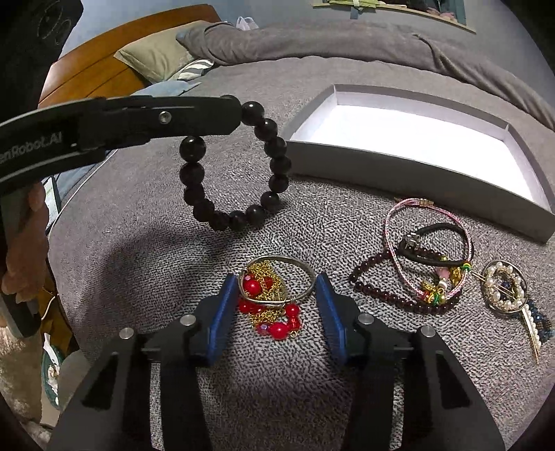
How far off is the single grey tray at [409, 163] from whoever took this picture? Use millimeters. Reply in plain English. The estimated depth of the single grey tray at [409, 163] from the camera is 122 millimeters.
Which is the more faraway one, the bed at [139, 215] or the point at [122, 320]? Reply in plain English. Between the bed at [139, 215] and the point at [122, 320], the one lying at greater depth is the bed at [139, 215].
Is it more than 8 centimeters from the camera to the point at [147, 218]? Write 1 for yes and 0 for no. 1
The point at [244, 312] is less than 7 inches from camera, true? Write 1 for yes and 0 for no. 1
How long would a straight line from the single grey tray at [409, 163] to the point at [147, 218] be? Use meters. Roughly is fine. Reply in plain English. The point at [147, 218] lies at a distance from the single grey tray at [409, 163] of about 0.24 meters.
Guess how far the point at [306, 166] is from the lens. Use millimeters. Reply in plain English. From the lens, the point at [306, 166] is about 175 millimeters away.
